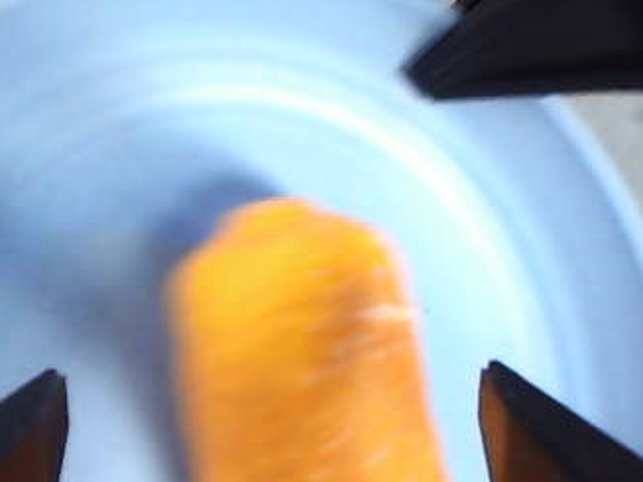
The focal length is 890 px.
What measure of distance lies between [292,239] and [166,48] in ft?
0.183

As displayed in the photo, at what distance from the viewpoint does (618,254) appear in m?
0.229

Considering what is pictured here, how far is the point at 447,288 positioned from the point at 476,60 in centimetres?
6.4

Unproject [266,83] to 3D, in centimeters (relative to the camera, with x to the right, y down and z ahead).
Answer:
(-1.4, -4.0, 22.2)

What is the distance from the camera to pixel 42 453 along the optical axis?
0.112 metres

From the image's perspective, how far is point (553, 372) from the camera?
24.1 cm

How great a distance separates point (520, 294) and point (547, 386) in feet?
0.083

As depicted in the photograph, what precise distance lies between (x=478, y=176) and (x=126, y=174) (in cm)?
9.0

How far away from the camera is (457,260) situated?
0.238 metres

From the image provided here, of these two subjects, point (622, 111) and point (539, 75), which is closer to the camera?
point (539, 75)

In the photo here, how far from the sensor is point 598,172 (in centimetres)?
22.3

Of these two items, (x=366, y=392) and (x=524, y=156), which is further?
(x=524, y=156)

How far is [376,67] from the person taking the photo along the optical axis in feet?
0.722

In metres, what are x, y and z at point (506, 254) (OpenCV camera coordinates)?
(0.048, 0.003, 0.238)

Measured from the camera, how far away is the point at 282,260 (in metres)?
0.198

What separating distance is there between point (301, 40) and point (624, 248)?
0.095m

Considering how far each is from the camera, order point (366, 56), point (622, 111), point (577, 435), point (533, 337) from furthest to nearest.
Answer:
1. point (622, 111)
2. point (533, 337)
3. point (366, 56)
4. point (577, 435)

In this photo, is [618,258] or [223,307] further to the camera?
[618,258]

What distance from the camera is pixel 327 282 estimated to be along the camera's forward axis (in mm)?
198

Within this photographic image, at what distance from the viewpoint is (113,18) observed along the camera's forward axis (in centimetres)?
19.9

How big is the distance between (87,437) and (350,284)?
0.248ft

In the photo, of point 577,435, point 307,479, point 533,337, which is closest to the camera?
point 577,435

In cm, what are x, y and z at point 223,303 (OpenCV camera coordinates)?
(-2.2, 1.4, 19.8)
